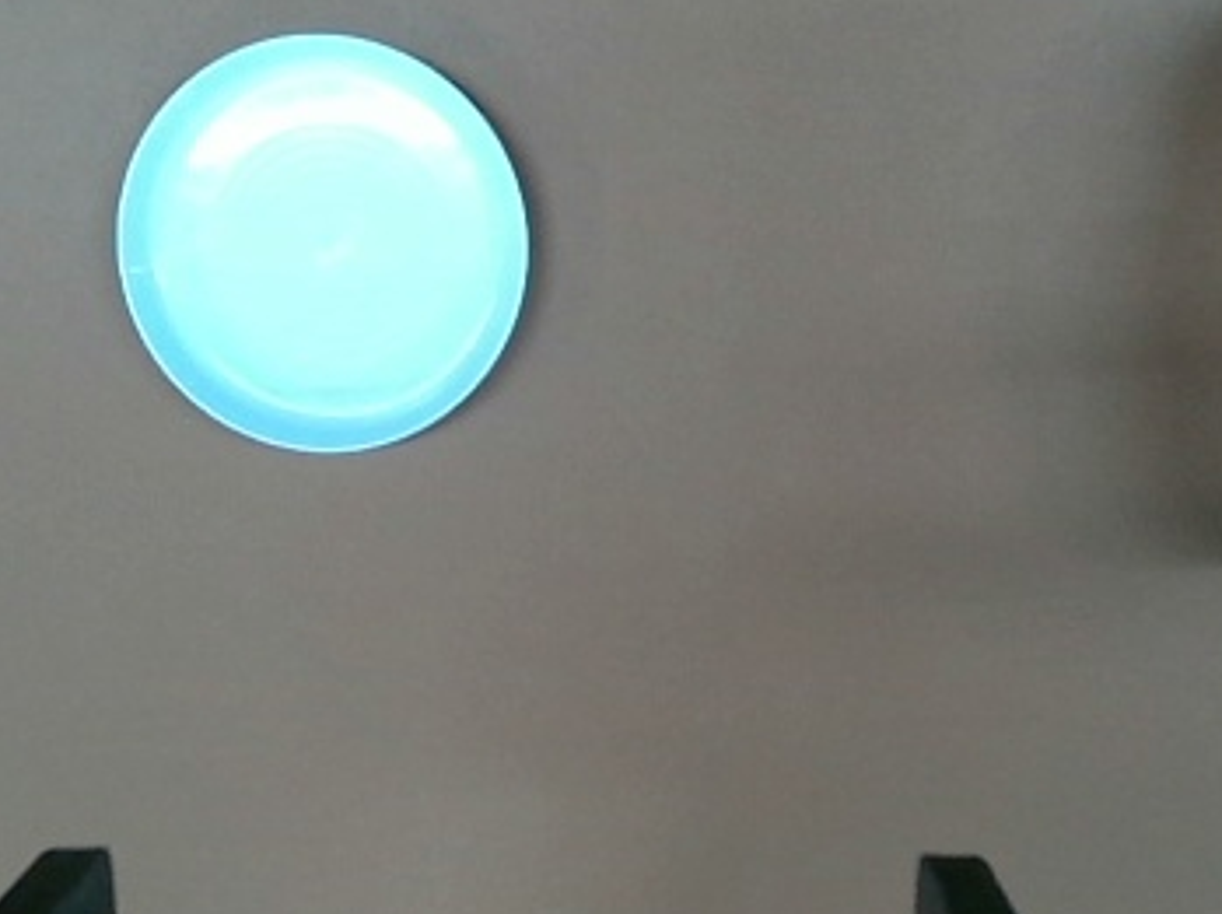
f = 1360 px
- Tell me how wide the blue plate is. [centimetres]
= 18.2
